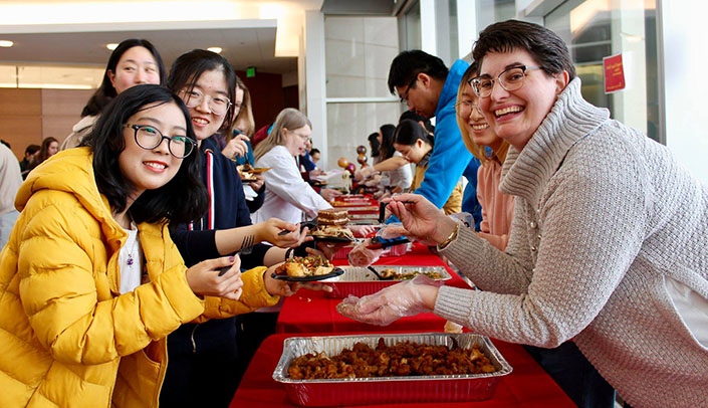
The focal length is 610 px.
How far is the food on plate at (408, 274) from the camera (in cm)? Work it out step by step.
Opposite edges: (374, 274), (441, 273)
Physical span ≈ 23.7 cm
Span in pixels = sqrt((441 - 374)^2 + (274 - 273)^2) = 67 px
Distance = focal length * physical span / span in pixels = 610 * 23.7 / 67 = 215.8 cm
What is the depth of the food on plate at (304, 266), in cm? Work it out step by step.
Opposite edges: (274, 272), (334, 266)
Physical span ≈ 15.5 cm
Span in pixels = sqrt((334 - 274)^2 + (272 - 266)^2) = 60 px
Distance = focal length * physical span / span in pixels = 610 * 15.5 / 60 = 157.6 cm
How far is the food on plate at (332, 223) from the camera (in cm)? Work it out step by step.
Opposite edges: (311, 234), (353, 234)
Physical span ≈ 14.9 cm
Span in pixels = 353 - 311 = 42 px
Distance = focal length * physical span / span in pixels = 610 * 14.9 / 42 = 216.4 cm
